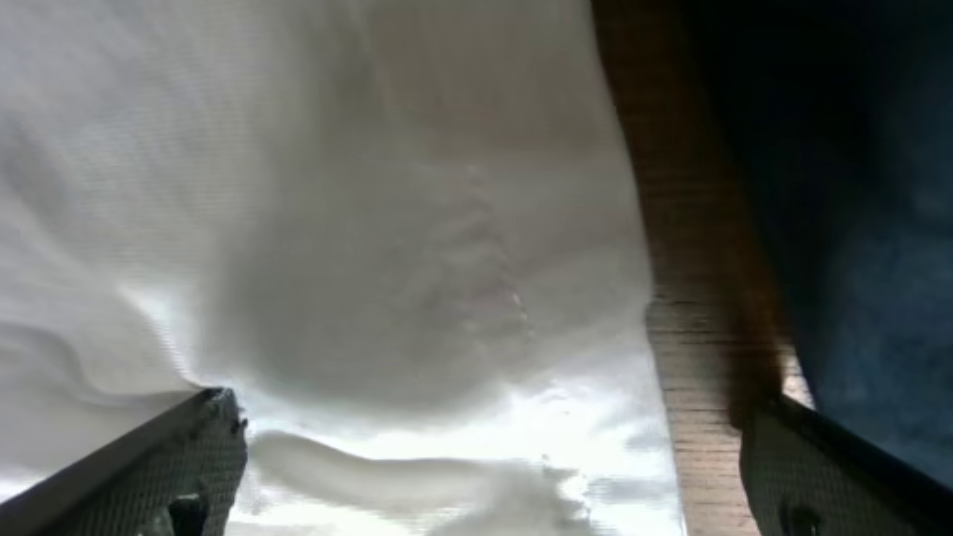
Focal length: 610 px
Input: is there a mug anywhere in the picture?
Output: no, there's no mug
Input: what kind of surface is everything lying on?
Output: it looks like a brown wooden surface with visible grain.
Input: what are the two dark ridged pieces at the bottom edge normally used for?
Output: they're gripper fingers, used for grasping and picking things up.
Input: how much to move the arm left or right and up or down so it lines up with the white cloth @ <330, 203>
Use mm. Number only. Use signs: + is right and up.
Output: [-23, 34]
